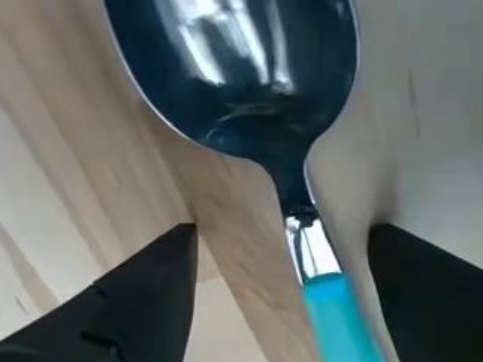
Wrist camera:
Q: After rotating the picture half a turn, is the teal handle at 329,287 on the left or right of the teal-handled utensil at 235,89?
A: left
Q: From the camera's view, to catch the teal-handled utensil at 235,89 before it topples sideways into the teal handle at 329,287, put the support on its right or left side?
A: right
